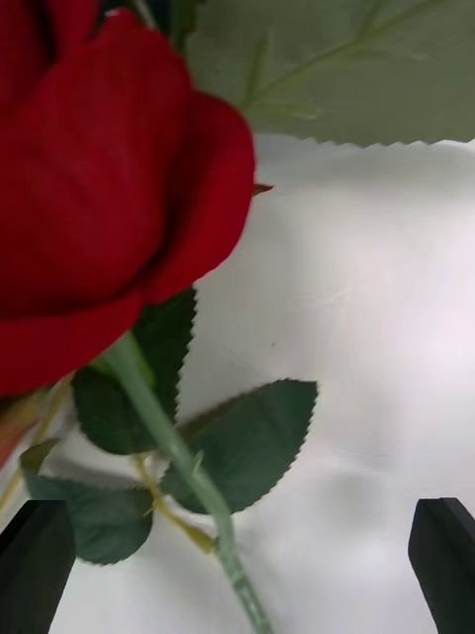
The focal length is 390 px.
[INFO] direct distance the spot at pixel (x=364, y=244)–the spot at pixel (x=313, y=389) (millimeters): 45
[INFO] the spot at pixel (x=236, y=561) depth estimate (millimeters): 126
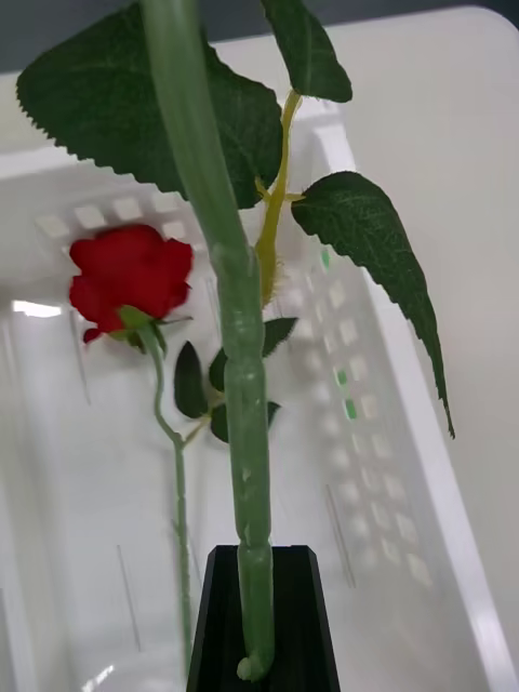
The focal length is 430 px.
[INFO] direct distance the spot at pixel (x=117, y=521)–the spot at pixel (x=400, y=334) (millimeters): 232
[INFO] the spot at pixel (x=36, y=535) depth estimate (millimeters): 292
